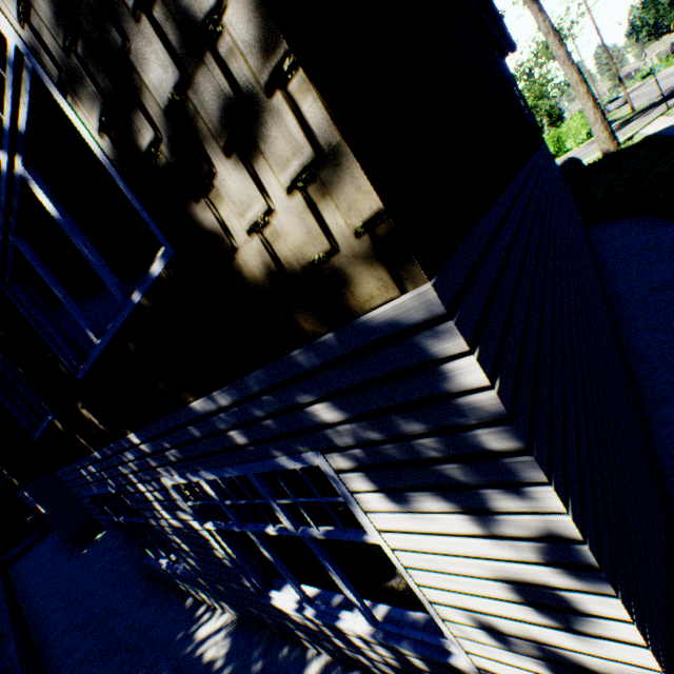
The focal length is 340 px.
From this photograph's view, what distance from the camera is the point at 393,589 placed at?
4309 millimetres

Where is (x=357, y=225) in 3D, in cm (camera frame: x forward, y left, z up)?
(128, -8, 42)

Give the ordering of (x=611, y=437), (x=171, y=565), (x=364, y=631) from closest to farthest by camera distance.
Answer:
(x=611, y=437) → (x=364, y=631) → (x=171, y=565)

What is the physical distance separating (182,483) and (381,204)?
3.84m

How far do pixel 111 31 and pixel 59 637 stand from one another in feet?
42.3

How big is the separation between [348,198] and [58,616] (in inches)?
570

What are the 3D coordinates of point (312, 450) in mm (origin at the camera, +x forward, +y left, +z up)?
(2145, 157, -720)

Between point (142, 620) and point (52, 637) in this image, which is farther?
point (52, 637)

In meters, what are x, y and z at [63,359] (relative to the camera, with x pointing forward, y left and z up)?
(3.68, 2.98, -0.25)

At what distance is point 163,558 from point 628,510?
26.6ft

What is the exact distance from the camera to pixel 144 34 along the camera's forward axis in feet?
4.40

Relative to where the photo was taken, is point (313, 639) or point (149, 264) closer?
point (313, 639)

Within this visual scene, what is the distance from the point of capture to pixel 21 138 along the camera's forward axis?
218cm

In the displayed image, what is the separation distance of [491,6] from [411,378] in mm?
10288

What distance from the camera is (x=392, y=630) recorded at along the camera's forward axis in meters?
2.93

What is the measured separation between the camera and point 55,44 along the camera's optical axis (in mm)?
1600

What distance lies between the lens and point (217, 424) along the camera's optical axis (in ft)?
8.63

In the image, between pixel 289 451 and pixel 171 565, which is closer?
pixel 289 451

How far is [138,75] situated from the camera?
145 cm

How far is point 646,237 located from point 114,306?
48.5 ft

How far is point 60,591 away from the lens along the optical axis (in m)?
11.4

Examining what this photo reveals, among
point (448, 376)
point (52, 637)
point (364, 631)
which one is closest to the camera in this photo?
point (448, 376)

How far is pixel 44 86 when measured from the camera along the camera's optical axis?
22.7 ft
